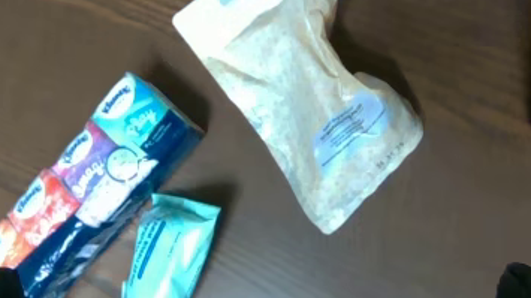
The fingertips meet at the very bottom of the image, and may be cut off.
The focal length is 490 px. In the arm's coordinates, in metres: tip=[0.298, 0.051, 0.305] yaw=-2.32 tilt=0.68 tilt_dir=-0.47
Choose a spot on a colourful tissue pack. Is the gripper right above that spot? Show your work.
Colourful tissue pack: pixel (78, 198)
Where the gripper would land: (304, 239)
Gap right in the image ~ -0.174 m
Gap up in the image ~ 0.032 m
Image right, in the arm's axes = (cos(yaw), sin(yaw)) = (cos(-2.32), sin(-2.32)) = (-0.681, -0.732)
Image up, in the arm's axes = (-sin(yaw), cos(yaw)) = (0.732, -0.681)
Move = gap right * image right + gap up * image up = -0.174 * (-0.681, -0.732) + 0.032 * (0.732, -0.681) = (0.142, 0.106) m
Goal = tip + move = (0.298, 0.051) + (0.142, 0.106) = (0.440, 0.157) m
Distance to move = sqrt(0.142**2 + 0.106**2) = 0.177 m
Lined up (within 0.02 m)? 0.177 >= 0.02, so no
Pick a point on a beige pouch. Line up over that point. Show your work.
Beige pouch: pixel (317, 101)
Where the gripper would land: (304, 239)
Gap right in the image ~ 0.014 m
Gap up in the image ~ 0.105 m
Image right, in the arm's axes = (cos(yaw), sin(yaw)) = (cos(-2.32), sin(-2.32)) = (-0.681, -0.732)
Image up, in the arm's axes = (-sin(yaw), cos(yaw)) = (0.732, -0.681)
Move = gap right * image right + gap up * image up = 0.014 * (-0.681, -0.732) + 0.105 * (0.732, -0.681) = (0.067, -0.082) m
Goal = tip + move = (0.298, 0.051) + (0.067, -0.082) = (0.365, -0.031) m
Distance to move = sqrt(0.067**2 + (-0.082)**2) = 0.106 m
Already lined up (within 0.02 m)? 0.106 >= 0.02, so no
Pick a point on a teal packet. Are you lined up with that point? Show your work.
Teal packet: pixel (168, 267)
Where the gripper would land: (304, 239)
Gap right in the image ~ -0.101 m
Gap up in the image ~ -0.020 m
Image right, in the arm's axes = (cos(yaw), sin(yaw)) = (cos(-2.32), sin(-2.32)) = (-0.681, -0.732)
Image up, in the arm's axes = (-sin(yaw), cos(yaw)) = (0.732, -0.681)
Move = gap right * image right + gap up * image up = -0.101 * (-0.681, -0.732) + (-0.020) * (0.732, -0.681) = (0.054, 0.088) m
Goal = tip + move = (0.298, 0.051) + (0.054, 0.088) = (0.352, 0.139) m
Distance to move = sqrt(0.054**2 + 0.088**2) = 0.103 m
Lined up (within 0.02 m)? 0.103 >= 0.02, so no
